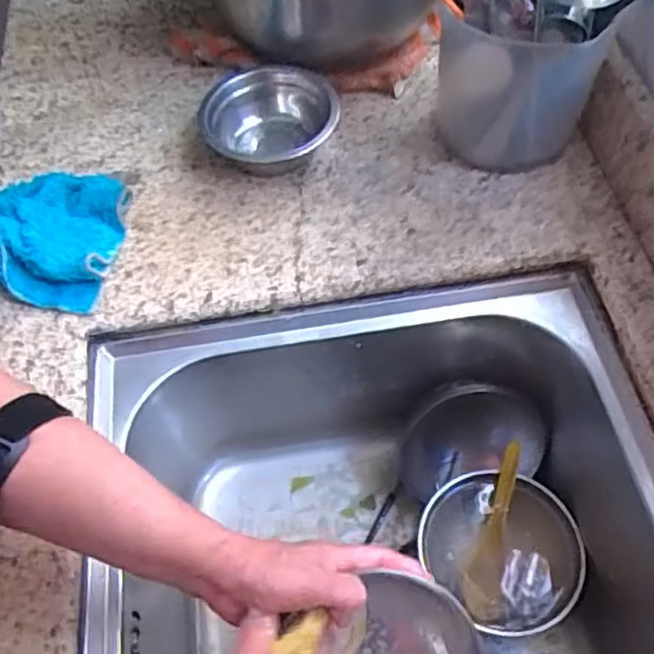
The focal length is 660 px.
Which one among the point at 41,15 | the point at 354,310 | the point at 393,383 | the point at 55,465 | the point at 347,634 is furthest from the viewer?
the point at 41,15

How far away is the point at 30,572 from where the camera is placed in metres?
0.444

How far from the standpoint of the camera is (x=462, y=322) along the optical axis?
0.571 meters

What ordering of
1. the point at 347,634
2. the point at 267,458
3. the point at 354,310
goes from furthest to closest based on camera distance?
the point at 267,458
the point at 354,310
the point at 347,634

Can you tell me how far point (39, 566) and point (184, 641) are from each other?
212 millimetres

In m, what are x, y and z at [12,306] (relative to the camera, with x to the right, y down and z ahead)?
(-0.275, -0.018, 0.567)

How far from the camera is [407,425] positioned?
2.239 ft

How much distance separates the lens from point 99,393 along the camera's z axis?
0.568 meters

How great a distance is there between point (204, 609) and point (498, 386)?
1.150 ft

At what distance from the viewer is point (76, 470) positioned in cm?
36.1

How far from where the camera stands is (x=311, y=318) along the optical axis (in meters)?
0.573

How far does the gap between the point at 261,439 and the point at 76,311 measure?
0.236m

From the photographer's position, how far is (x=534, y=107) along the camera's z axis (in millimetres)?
560

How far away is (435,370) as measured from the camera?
2.046ft

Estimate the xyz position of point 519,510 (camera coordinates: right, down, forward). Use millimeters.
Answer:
(181, 173, 618)

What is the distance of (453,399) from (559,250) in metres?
0.178

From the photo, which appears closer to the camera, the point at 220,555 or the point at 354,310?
the point at 220,555

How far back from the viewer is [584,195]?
608mm

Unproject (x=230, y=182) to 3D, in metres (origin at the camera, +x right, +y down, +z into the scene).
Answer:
(-0.094, -0.140, 0.640)

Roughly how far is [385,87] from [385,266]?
237 mm

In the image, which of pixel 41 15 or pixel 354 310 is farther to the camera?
pixel 41 15

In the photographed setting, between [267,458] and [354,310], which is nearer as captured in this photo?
[354,310]

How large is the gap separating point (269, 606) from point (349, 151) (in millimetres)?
439
